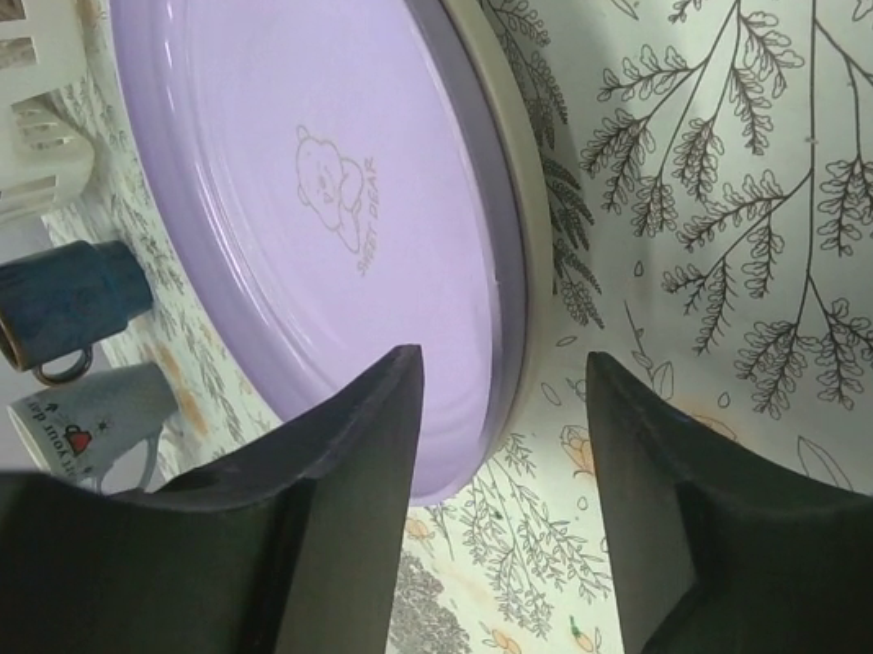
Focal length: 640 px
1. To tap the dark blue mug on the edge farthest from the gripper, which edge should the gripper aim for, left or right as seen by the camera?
left
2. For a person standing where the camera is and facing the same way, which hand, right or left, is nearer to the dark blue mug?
left
